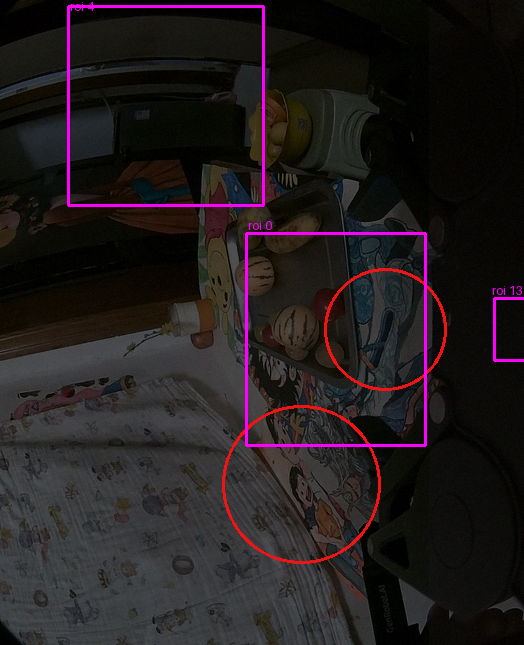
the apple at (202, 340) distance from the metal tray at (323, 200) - 581 mm.
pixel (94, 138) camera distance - 1681 mm.
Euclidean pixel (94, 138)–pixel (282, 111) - 1989 mm.
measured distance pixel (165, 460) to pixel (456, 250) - 583 mm.
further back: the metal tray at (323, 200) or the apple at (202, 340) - The apple.
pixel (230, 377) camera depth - 712 mm.
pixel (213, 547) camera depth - 372 mm.
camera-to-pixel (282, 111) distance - 596 mm.
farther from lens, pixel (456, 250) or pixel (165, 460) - Pixel (165, 460).
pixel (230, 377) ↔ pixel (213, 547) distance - 407 mm.
